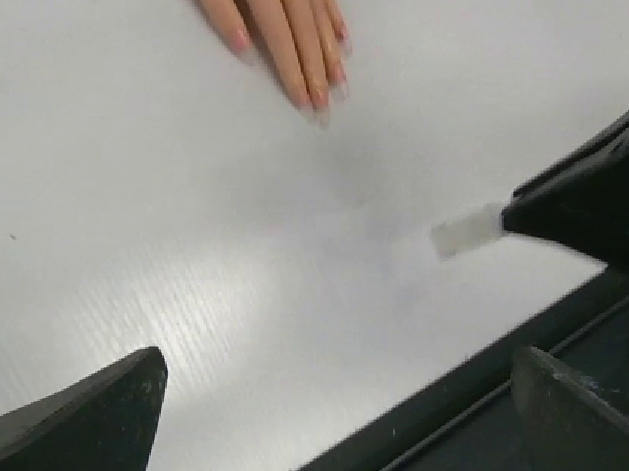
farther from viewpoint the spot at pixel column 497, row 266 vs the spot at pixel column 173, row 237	The spot at pixel column 497, row 266
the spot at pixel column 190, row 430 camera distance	32.6 cm
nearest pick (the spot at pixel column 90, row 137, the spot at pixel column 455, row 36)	The spot at pixel column 90, row 137
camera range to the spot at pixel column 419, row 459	37.9 cm
